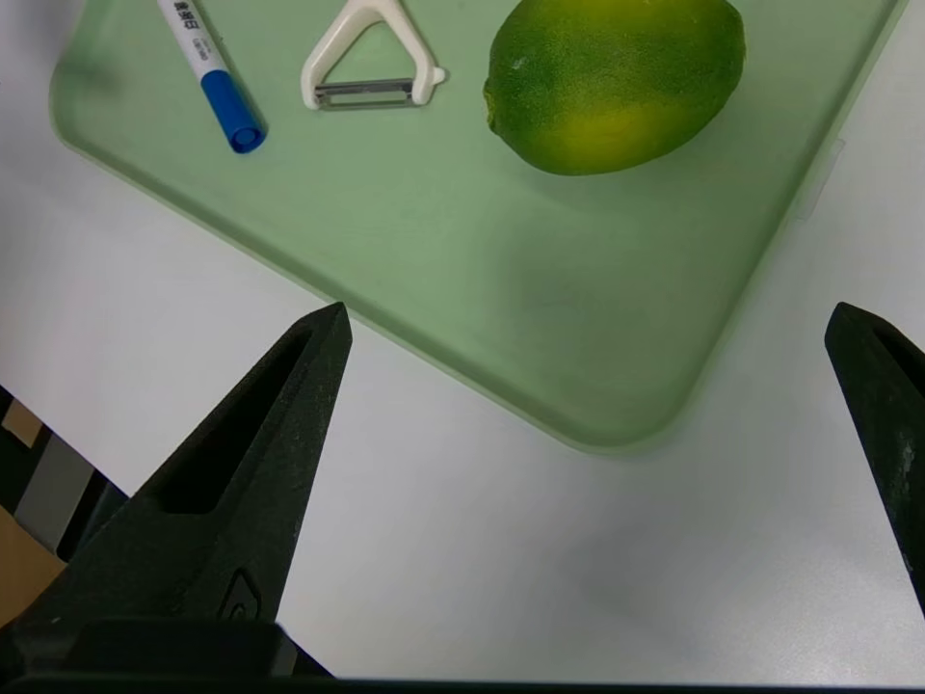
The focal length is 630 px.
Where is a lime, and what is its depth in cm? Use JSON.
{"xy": [614, 81], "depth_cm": 18.5}
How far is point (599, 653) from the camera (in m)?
0.232
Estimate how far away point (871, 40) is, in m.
0.215
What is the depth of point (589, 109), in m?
0.190
